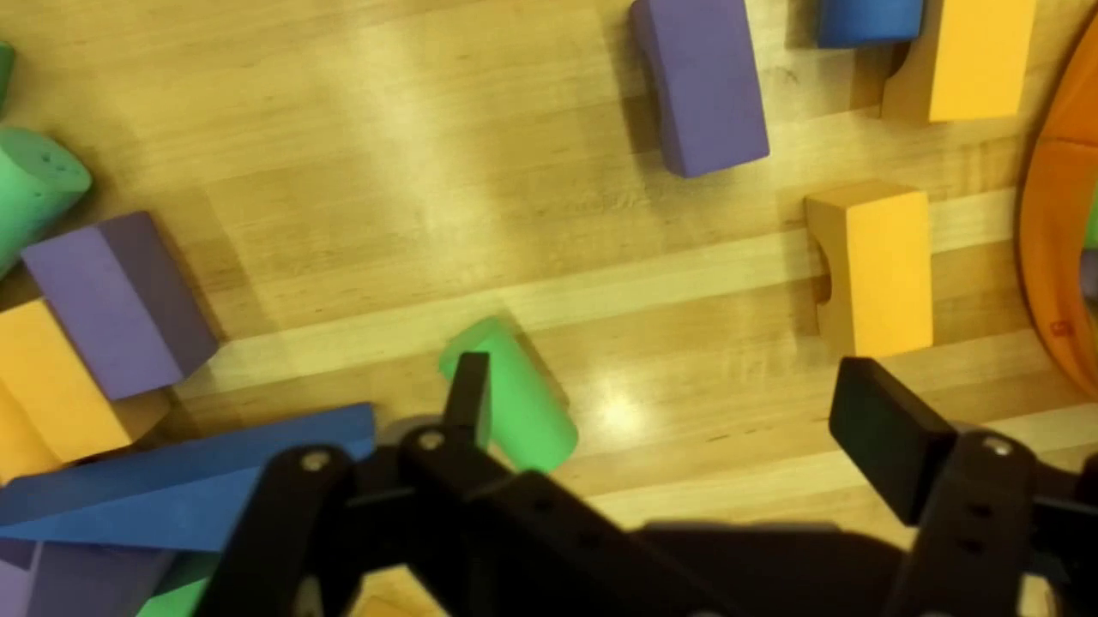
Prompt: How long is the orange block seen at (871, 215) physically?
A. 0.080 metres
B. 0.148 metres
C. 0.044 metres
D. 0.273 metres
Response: A

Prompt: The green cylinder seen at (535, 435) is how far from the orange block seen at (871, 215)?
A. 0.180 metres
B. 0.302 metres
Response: A

